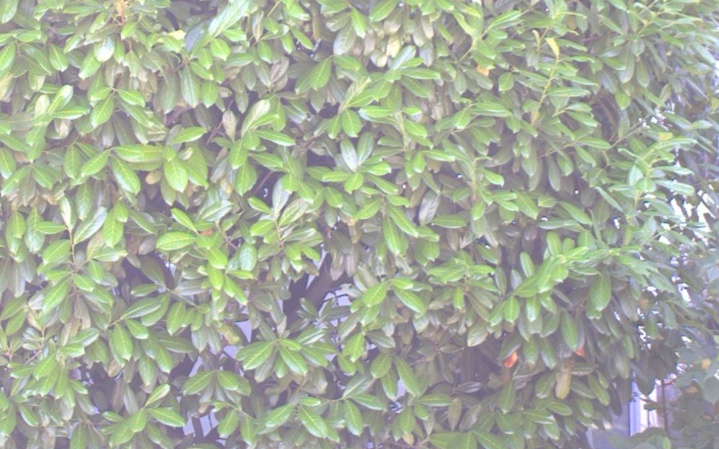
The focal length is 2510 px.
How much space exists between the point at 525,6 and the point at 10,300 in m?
1.66

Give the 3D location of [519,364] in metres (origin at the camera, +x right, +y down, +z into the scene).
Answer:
(0.48, 0.42, 7.55)

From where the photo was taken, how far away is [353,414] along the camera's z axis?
714 centimetres

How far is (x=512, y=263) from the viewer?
701cm

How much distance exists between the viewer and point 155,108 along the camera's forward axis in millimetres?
6494

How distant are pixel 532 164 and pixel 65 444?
150cm

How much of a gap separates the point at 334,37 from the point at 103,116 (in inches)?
26.7

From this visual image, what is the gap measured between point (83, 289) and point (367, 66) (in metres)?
0.97

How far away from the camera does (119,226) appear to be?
6.57 m

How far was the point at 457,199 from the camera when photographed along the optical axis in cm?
692

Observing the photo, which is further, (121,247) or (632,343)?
(632,343)

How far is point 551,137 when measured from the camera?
700cm

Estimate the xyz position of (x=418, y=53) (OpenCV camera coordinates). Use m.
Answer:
(0.16, -0.46, 6.75)

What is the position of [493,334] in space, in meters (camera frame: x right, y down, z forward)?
(0.37, 0.30, 7.00)

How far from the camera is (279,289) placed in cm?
680

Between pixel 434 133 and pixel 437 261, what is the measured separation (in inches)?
16.8

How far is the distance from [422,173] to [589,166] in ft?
1.90

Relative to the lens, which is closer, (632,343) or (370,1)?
(370,1)

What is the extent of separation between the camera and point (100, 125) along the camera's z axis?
6.42 meters

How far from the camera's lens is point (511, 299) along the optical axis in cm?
697
